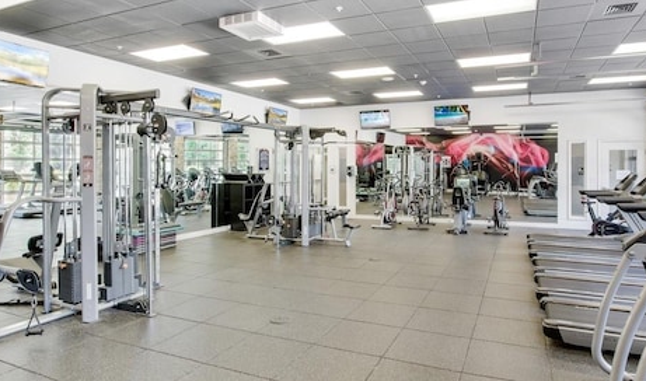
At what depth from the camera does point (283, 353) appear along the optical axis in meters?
3.18

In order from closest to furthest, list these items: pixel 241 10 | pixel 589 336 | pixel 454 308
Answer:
pixel 589 336 → pixel 454 308 → pixel 241 10

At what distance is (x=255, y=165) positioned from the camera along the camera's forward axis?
37.5ft

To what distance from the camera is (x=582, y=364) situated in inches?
113

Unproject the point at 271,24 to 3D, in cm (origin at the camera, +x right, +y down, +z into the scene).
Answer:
(-59, -193, 519)

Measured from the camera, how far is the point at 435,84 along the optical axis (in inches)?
350

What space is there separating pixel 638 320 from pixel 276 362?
2174 millimetres

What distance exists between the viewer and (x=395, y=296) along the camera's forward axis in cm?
457

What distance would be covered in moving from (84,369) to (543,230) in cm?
912

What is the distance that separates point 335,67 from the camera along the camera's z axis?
763cm

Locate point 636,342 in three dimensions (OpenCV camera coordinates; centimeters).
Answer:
(215, 104, 284)

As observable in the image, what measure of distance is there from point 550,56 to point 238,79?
5.56 m

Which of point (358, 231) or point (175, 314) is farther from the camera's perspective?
point (358, 231)

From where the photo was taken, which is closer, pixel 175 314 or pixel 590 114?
pixel 175 314

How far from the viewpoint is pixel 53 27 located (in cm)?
567

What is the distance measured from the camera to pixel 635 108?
9027 mm

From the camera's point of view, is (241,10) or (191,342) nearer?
(191,342)

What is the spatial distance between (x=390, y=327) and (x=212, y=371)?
1.49 metres

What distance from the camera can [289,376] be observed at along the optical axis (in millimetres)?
2826

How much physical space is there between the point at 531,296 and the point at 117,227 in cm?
450

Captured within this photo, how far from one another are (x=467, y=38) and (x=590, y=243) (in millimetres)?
3649

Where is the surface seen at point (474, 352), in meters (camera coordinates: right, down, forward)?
(1.11, 1.19, 3.13)

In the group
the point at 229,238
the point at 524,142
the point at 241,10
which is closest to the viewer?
the point at 241,10
